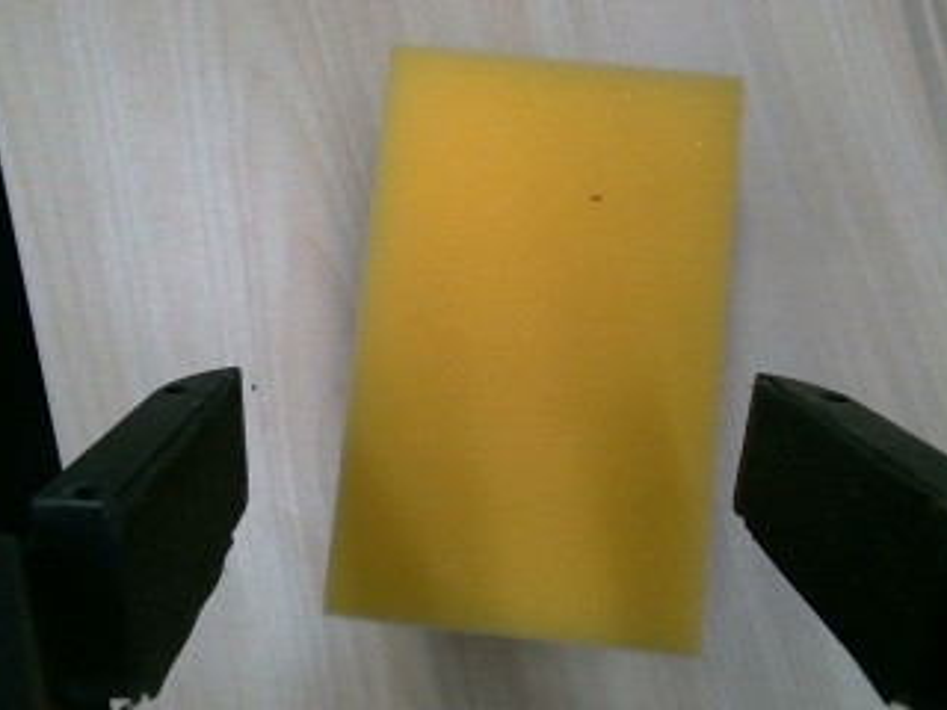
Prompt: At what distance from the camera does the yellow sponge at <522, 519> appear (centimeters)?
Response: 11.8 centimeters.

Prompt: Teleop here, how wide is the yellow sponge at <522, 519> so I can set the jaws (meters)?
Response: 0.067 meters.

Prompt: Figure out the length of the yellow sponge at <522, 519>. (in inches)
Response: 4.2 inches.

